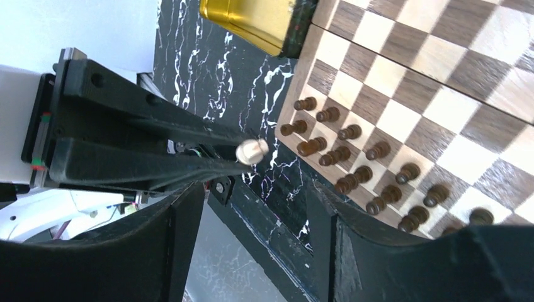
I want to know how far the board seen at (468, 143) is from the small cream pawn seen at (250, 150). 17.1cm
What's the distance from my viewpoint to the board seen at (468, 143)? 21.2cm
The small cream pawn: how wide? 2.4cm
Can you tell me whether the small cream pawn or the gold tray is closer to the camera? the small cream pawn
